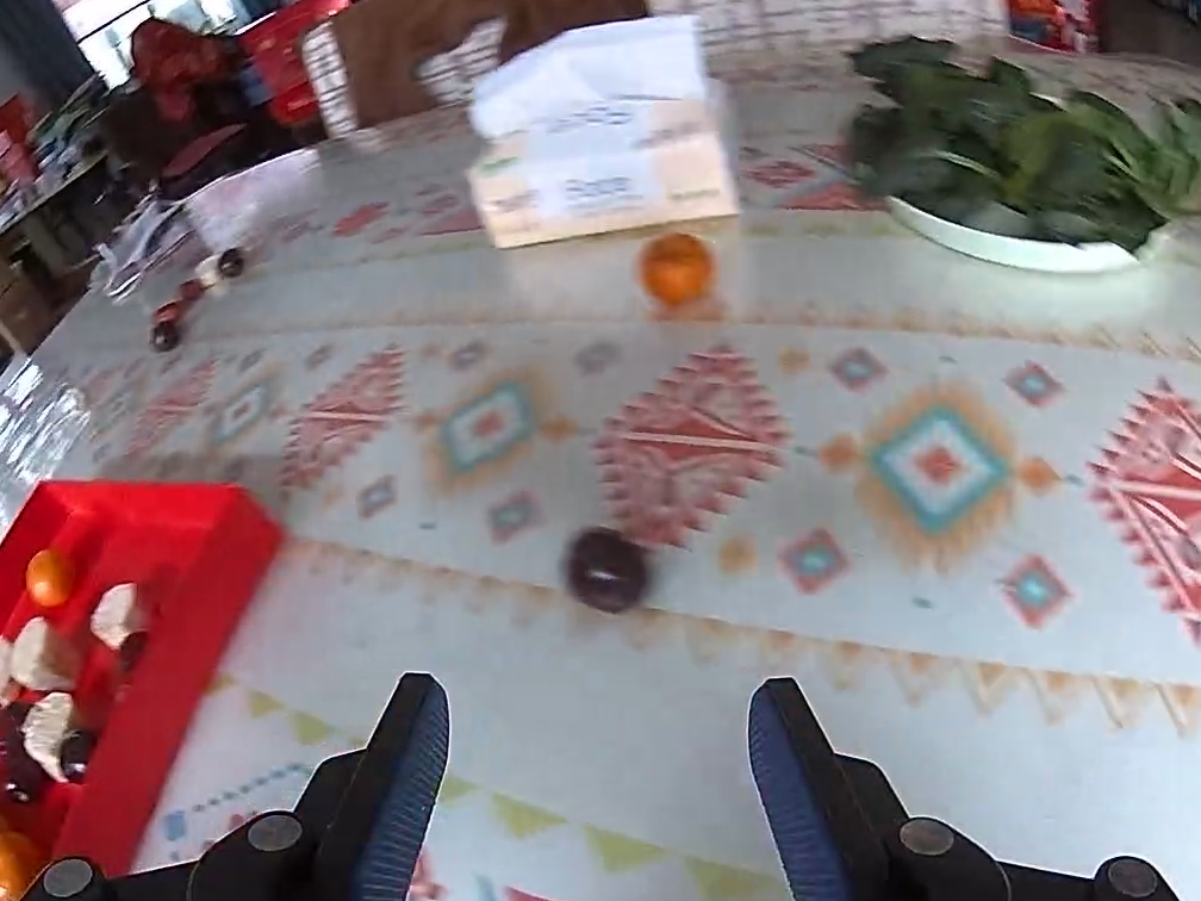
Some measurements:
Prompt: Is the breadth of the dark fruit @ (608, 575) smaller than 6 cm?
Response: yes

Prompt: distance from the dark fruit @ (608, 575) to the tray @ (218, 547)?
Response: about 16.8 cm

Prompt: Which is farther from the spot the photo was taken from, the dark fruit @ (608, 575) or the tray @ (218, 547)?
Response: the tray

